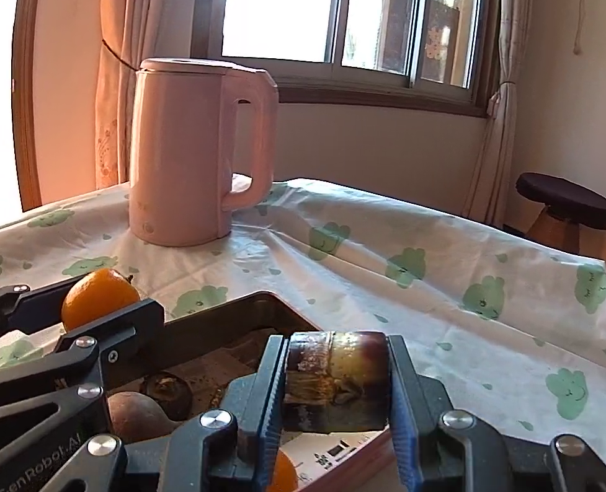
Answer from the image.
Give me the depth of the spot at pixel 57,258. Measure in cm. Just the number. 38.1
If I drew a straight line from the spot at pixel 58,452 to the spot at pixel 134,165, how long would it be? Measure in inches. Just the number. 16.2
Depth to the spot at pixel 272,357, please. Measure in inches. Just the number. 4.1
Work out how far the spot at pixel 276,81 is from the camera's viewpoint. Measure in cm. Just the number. 125.9
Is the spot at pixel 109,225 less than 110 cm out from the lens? Yep.
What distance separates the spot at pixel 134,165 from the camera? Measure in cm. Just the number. 42.7
